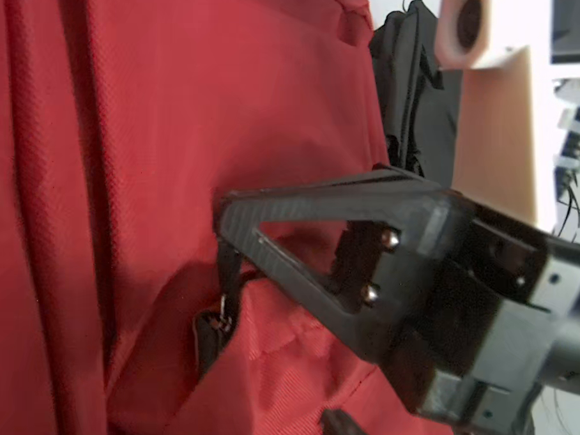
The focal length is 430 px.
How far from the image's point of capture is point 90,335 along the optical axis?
0.109m

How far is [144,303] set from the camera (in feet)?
0.445

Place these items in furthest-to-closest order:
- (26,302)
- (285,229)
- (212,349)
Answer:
(285,229), (212,349), (26,302)

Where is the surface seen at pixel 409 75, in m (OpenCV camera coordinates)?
(0.104, -0.126, 0.434)

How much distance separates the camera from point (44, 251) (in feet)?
0.320

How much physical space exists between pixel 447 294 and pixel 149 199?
0.362 ft

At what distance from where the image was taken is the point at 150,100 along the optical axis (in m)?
0.136

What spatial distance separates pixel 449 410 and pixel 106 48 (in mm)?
153

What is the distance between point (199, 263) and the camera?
0.162 metres

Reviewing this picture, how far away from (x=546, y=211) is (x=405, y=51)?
29.0 centimetres

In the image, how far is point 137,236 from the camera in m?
0.129

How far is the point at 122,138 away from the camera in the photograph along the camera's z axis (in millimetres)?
122

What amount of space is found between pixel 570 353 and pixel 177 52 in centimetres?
17.6

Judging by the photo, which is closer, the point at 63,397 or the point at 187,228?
the point at 63,397

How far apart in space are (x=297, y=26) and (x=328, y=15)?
46mm

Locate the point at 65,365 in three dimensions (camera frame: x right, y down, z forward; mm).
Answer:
(-57, 36, 101)

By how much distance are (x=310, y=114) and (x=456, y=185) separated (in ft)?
0.230

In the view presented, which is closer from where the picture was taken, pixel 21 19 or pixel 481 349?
pixel 21 19

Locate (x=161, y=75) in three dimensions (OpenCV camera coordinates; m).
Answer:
(-0.045, -0.046, 0.141)

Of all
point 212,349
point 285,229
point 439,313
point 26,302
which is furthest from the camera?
point 285,229

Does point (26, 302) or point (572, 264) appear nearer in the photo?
point (26, 302)

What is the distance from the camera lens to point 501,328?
15.8 cm

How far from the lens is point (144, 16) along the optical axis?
13.4cm
